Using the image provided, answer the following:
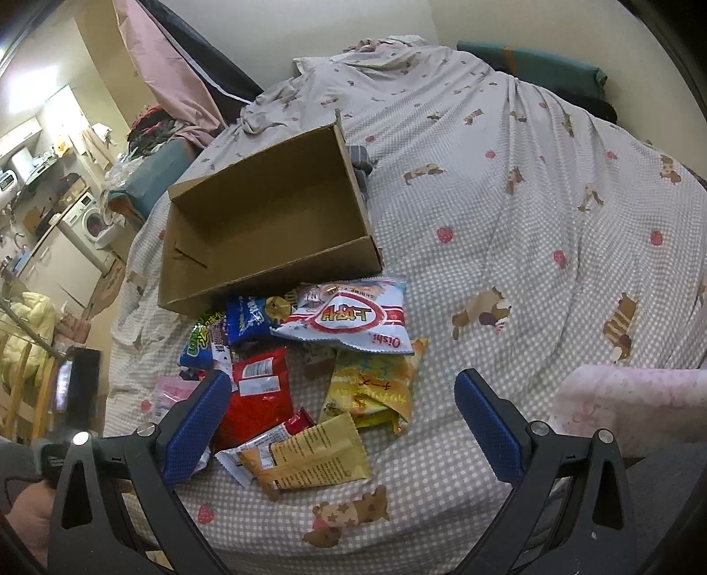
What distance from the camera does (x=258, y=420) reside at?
0.218 m

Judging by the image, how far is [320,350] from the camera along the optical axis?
0.889ft

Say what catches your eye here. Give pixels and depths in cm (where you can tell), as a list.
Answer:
- tan packet [313, 455]: 18.9 cm
- white Oishi bag [348, 314]: 22.0 cm
- washing machine [90, 218]
- pink sleeve [627, 406]
- red packet [259, 398]: 22.3 cm
- empty cardboard box [264, 220]: 40.1 cm

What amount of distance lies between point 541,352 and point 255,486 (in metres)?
0.295

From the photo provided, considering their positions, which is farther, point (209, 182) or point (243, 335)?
point (209, 182)

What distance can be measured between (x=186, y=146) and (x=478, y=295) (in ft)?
3.362

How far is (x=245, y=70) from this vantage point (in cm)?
108.5

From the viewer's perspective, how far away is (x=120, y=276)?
171.2 centimetres

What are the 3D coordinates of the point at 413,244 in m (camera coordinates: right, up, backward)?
(0.087, 0.062, -0.331)

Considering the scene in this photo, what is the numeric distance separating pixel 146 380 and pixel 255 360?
231 millimetres

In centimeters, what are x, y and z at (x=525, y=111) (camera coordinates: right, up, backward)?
(38.4, 38.5, -38.3)

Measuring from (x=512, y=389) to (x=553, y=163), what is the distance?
36.6 cm

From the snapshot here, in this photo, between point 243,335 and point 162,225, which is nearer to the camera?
point 243,335

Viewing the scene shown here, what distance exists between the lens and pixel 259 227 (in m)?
0.400

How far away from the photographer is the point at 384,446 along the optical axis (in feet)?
0.661

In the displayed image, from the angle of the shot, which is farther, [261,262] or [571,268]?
[261,262]

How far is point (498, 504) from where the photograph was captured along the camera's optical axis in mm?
124

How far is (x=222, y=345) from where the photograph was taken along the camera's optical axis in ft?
0.803
